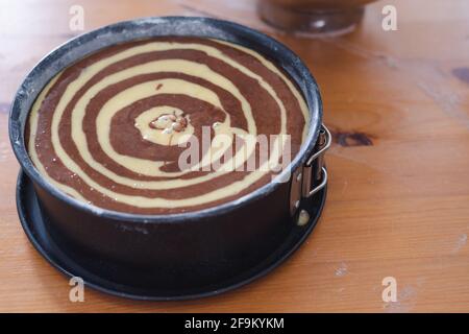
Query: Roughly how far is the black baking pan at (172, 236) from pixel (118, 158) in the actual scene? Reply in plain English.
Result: The distance is about 104 mm.
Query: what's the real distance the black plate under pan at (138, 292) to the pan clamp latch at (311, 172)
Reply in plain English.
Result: It comes to 174 mm.
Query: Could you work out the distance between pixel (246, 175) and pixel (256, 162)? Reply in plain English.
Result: That's roughly 19 mm.
